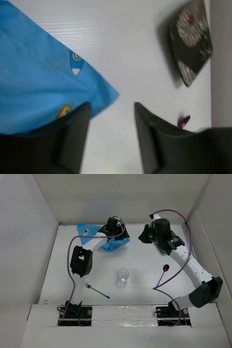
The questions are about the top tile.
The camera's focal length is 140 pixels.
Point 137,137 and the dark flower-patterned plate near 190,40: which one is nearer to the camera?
Point 137,137

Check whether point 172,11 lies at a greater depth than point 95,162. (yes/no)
Yes

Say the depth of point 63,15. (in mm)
207 mm

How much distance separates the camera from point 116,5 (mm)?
256 mm

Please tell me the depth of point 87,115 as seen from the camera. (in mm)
141 mm

